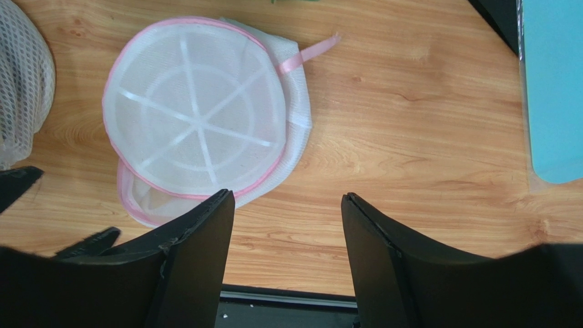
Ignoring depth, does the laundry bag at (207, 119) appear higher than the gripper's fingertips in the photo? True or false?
True
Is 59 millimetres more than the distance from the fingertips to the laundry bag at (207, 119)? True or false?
False
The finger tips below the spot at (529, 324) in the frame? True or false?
False
